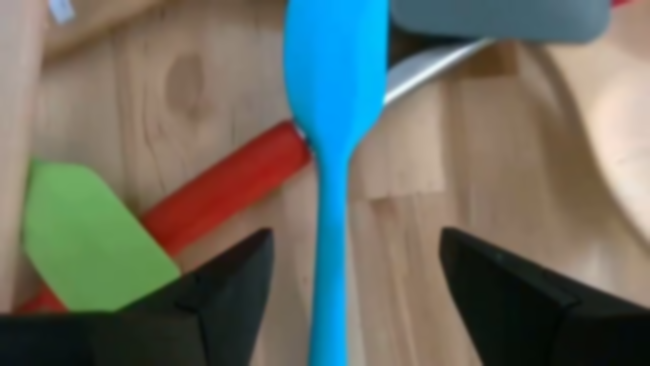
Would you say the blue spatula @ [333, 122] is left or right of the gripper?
Hmm, left.
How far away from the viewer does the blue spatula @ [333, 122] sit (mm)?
Roughly 124 mm from the viewpoint.
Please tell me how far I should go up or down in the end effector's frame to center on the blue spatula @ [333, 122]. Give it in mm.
Moving 34 mm up aligns it.
